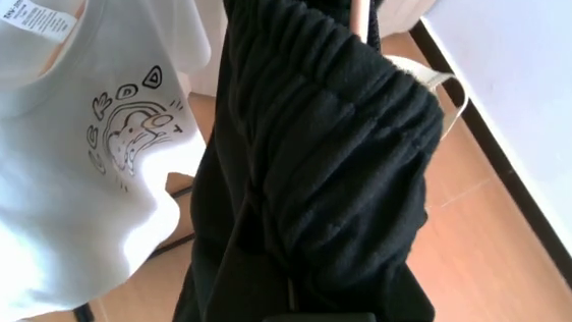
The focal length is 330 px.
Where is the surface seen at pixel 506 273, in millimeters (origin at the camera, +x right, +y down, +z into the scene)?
(909, 466, 1394)

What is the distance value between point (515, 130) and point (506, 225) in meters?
0.411

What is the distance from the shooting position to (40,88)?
0.265 m

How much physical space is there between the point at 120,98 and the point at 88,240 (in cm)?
17.6

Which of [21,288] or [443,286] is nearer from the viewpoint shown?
[21,288]

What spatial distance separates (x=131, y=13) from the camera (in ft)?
1.104

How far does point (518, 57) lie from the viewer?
49.80 inches

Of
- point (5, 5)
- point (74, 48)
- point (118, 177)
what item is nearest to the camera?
point (5, 5)

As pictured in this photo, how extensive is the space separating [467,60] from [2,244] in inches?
64.41

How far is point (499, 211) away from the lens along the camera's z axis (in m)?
1.476

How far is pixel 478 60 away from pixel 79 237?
154.9 centimetres

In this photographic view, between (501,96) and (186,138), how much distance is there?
1.316m

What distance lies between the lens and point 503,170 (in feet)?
4.898

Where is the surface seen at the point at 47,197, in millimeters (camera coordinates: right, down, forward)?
(-224, 34, 302)

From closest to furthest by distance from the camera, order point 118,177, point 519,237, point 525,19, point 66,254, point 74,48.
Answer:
point 74,48
point 66,254
point 118,177
point 525,19
point 519,237

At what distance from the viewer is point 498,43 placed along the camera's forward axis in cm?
131.2

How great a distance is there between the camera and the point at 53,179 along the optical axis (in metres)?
0.306

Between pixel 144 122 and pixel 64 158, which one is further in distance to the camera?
pixel 144 122

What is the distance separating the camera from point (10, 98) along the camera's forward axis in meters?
0.240

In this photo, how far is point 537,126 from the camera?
1295 millimetres

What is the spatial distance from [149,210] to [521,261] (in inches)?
60.49

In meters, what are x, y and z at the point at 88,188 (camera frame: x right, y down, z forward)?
(-0.220, 0.030, 0.361)

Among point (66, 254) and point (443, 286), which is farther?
point (443, 286)
